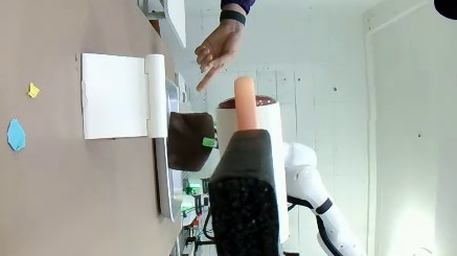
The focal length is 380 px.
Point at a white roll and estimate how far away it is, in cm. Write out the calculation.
Pixel: (158, 121)
Edge pixels: (154, 54), (158, 137)
Size in pixels = √((158 − 154)² + (137 − 54)²) = 83 px
True size ≈ 10.6 cm
Depth = focal length × true size ÷ size in pixels = 380 × 10.6 ÷ 83 = 48.5 cm
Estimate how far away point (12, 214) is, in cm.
25.7
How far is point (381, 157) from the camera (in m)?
3.926
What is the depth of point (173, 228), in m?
1.107
